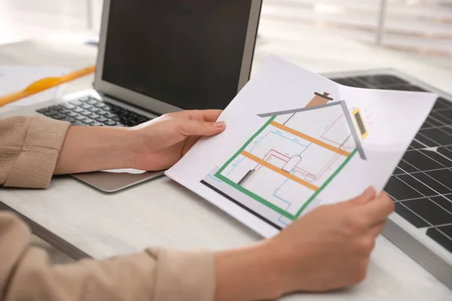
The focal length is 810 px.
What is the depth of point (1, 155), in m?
1.053
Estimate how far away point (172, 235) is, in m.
0.967
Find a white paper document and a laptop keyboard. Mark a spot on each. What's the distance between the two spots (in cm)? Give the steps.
White paper document: at (299, 144), depth: about 100.9 cm
Laptop keyboard: at (93, 113), depth: about 128.1 cm
Difference across the image: about 30.3 cm
Depth difference = 128.1 - 100.9 = 27.2 cm
Straight-line distance = sqrt(difference across the image^2 + depth difference^2) = sqrt(30.3^2 + 27.2^2) = 40.7 cm
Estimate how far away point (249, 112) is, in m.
1.072
